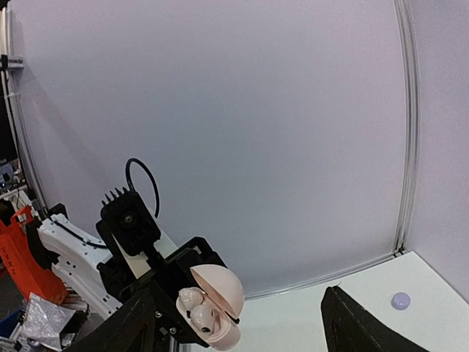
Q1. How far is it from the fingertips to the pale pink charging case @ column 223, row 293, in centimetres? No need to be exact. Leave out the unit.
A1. 3

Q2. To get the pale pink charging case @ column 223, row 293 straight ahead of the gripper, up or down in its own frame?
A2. down

